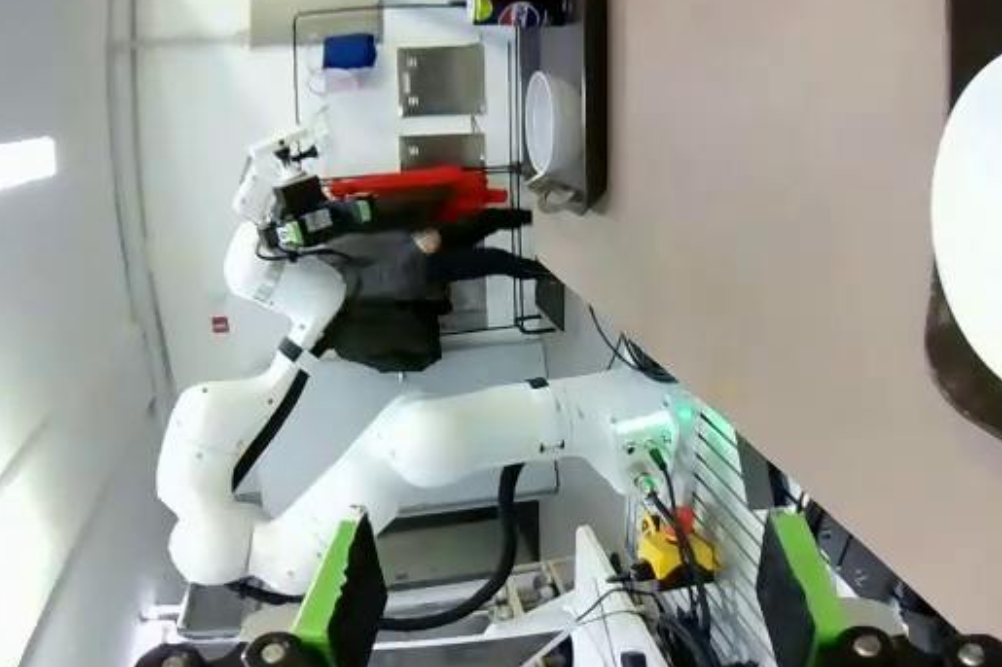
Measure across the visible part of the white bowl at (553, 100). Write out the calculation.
Real size ≈ 10.2 cm
Opposite edges: (553, 76), (553, 170)
Apparent size = 170 − 76 = 94 px
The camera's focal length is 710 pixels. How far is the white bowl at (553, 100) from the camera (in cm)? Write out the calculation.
Distance from the camera = focal length × real size ÷ apparent size = 710 × 10.2 ÷ 94 = 77.0 cm
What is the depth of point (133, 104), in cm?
407.4
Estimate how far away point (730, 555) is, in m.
0.847
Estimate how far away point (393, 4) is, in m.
4.341
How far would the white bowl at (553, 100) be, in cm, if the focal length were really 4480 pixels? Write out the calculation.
Distance from the camera = focal length × real size ÷ apparent size = 4480 × 10.2 ÷ 94 = 486.1 cm
